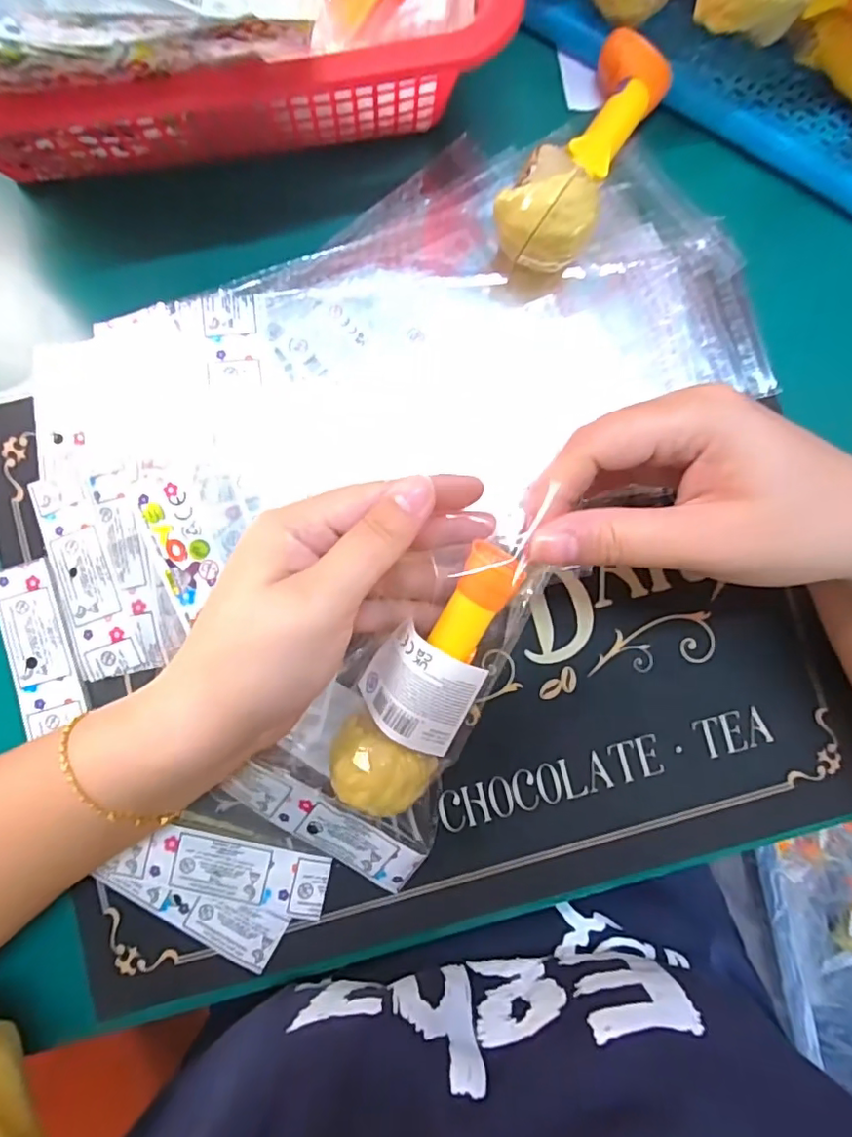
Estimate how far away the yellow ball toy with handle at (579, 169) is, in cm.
26.0
